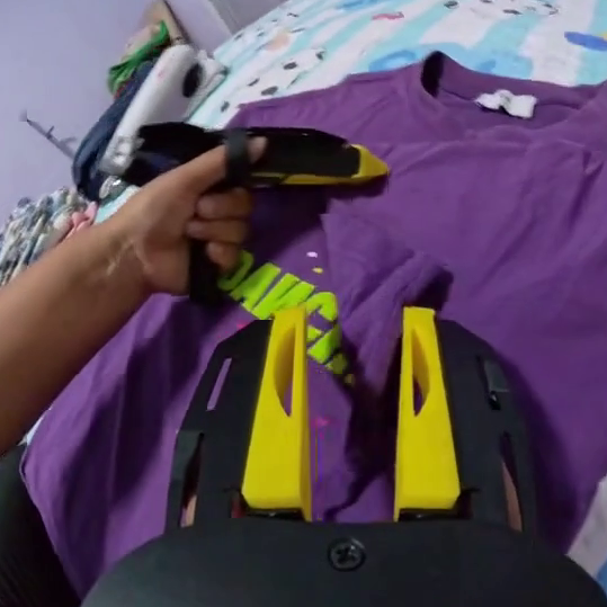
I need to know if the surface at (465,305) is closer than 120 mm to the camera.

no

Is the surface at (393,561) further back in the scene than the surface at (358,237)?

no

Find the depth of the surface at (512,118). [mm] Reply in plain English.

The camera is 217 mm from the surface at (512,118).

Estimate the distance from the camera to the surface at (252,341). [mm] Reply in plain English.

Depth: 102 mm.

